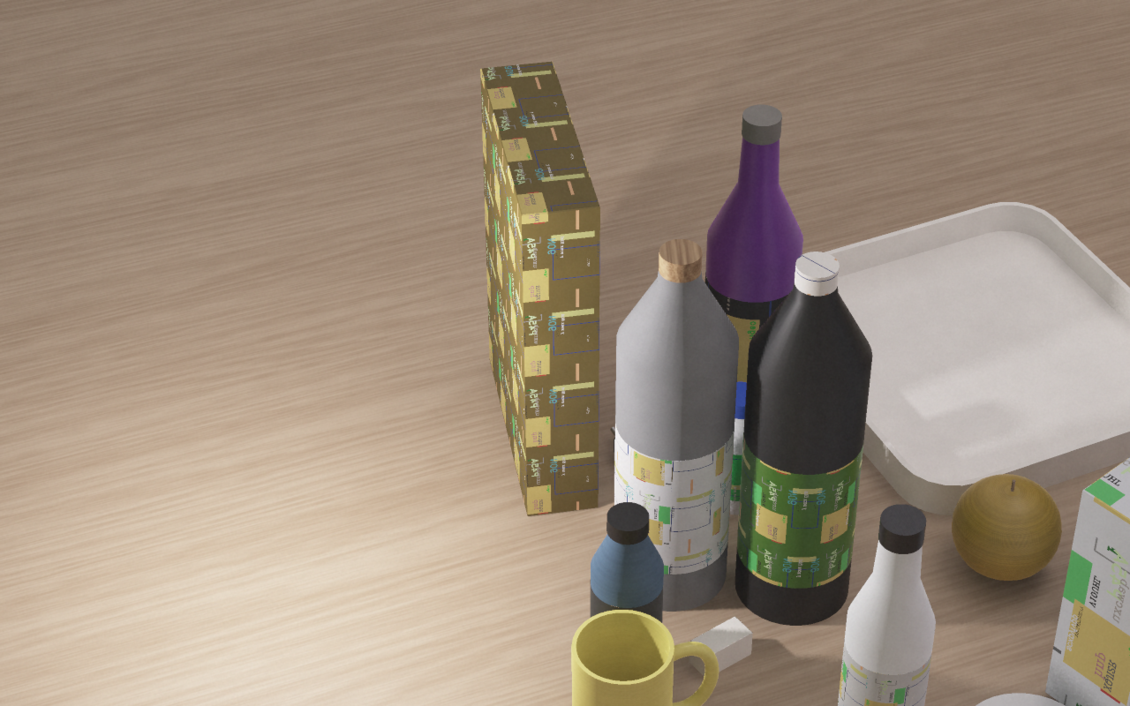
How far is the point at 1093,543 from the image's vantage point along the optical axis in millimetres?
1602

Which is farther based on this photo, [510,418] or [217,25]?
[217,25]

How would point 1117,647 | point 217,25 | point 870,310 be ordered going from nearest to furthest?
point 1117,647 → point 870,310 → point 217,25

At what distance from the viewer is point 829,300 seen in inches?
63.37

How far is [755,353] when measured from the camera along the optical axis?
1.646 m

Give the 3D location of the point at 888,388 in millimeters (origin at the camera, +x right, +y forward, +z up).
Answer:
(275, 1980, -30)

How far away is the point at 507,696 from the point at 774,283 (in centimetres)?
38.8

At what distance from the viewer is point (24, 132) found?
2.293 metres

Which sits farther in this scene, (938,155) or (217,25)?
(217,25)

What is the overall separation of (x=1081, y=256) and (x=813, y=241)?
0.794 ft

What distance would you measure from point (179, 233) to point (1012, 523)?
0.841 m

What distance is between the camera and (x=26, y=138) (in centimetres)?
228.5

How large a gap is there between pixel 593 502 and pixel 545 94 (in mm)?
329

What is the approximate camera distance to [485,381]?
78.52 inches

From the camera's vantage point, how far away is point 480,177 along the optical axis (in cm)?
223.0

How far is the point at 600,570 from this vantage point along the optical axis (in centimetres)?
164.7

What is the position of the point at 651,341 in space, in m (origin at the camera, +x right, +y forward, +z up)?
(0.061, 1.635, 0.008)
